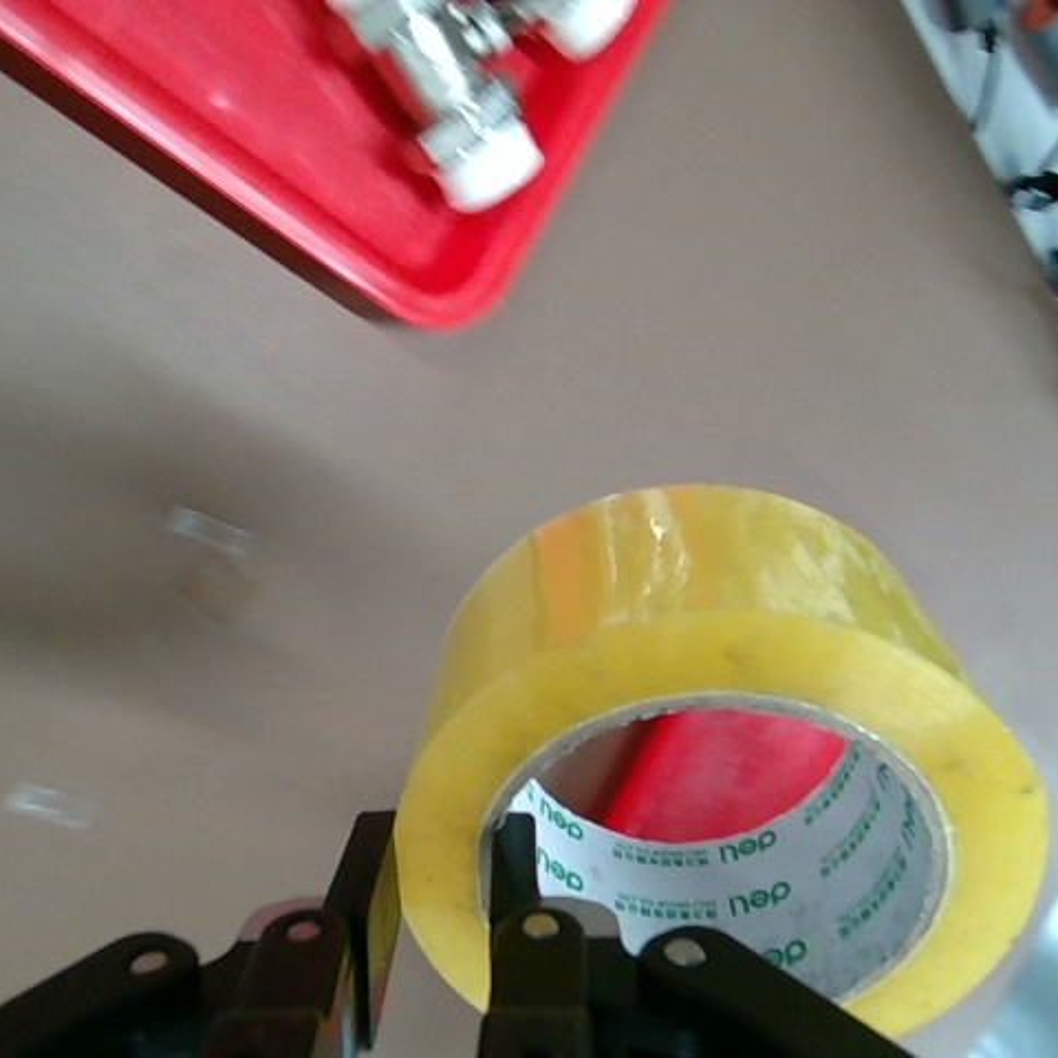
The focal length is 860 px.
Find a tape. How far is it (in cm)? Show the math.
Position in the image: (691, 600)
Opposite edges: (424, 735), (1035, 775)
Span in pixels = sqrt((1035 - 424)^2 + (775 - 735)^2) = 612 px
Real span ≈ 9.1 cm
Distance = focal length * real span / span in pixels = 860 * 9.1 / 612 = 12.8 cm
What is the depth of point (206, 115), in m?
0.308
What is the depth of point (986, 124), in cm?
54.4
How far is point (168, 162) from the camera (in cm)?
30.8
